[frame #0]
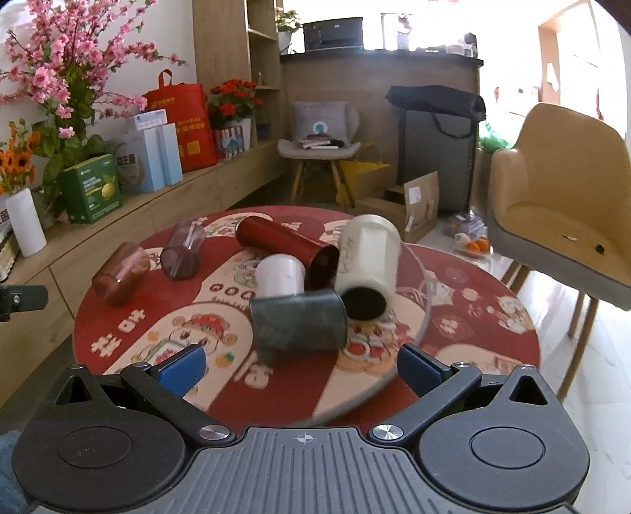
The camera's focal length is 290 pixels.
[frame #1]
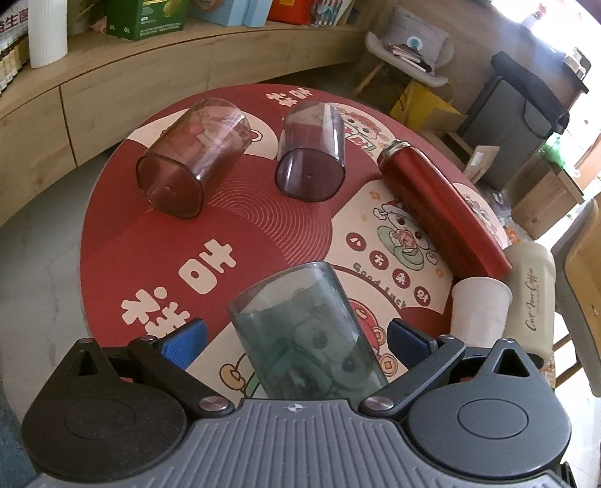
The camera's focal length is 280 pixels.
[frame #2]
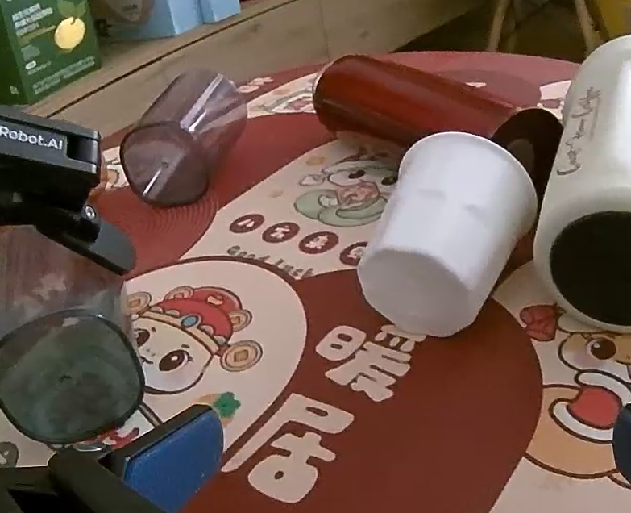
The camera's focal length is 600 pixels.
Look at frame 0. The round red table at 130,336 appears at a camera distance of 13 inches.
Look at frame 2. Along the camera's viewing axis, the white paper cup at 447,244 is 8 inches out.
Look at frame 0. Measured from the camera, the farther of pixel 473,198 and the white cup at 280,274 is pixel 473,198.
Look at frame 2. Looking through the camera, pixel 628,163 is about 7 inches away.
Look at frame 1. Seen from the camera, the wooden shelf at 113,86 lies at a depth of 17 inches.
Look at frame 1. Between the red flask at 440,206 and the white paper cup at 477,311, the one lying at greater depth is the red flask.
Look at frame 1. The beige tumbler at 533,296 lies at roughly 8 inches from the camera.
